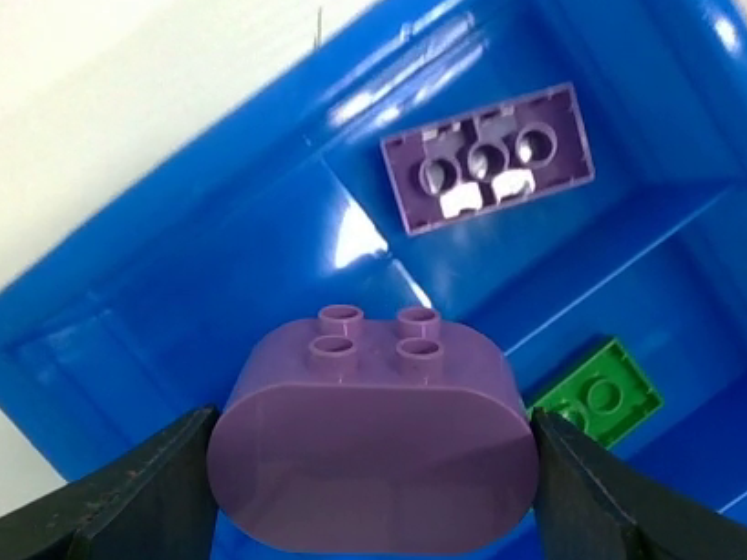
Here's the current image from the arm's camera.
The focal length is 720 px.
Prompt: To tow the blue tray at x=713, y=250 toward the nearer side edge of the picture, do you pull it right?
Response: yes

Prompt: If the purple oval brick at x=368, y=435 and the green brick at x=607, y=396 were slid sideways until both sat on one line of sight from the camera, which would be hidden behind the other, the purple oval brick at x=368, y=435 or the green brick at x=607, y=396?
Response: the green brick

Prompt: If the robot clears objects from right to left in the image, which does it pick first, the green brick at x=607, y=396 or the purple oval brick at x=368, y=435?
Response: the green brick

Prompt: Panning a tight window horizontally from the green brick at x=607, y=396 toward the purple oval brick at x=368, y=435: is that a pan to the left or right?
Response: left

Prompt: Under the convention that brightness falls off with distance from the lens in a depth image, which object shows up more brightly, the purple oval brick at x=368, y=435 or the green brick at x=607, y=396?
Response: the purple oval brick

